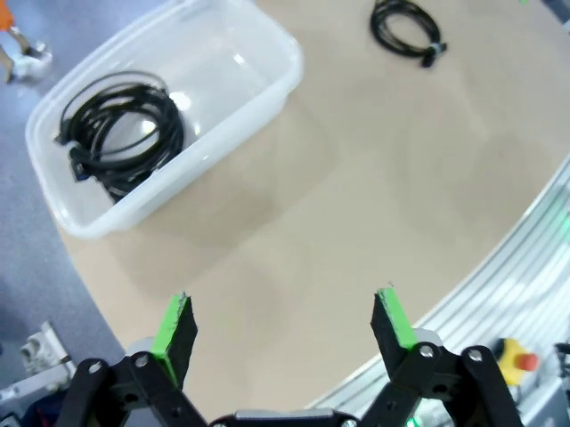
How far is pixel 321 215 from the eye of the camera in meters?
0.42

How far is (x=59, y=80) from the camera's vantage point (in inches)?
56.17

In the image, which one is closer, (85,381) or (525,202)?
(85,381)

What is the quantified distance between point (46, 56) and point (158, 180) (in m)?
2.04

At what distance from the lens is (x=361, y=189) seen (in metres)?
0.43

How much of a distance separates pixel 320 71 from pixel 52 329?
1.61m

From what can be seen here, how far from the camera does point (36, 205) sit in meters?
1.33

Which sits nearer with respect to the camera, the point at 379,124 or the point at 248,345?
the point at 248,345

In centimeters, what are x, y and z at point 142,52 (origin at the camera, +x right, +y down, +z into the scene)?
(-19.7, -23.2, 38.0)

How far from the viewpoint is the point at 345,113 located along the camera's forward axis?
0.44 meters

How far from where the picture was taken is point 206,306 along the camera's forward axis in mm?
407

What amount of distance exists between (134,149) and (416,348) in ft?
1.43

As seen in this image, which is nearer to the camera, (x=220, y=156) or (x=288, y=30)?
(x=220, y=156)

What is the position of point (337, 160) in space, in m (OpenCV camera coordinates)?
(0.074, -0.079, 0.432)

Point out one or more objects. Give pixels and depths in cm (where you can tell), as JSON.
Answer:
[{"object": "bin", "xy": [267, 52], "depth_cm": 37.3}, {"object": "coil", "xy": [405, 30], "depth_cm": 46.4}, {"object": "cables", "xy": [119, 132]}]

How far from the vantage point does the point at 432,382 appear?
89mm

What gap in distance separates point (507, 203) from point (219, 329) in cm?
47.3

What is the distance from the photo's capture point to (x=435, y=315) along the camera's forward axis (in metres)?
0.55
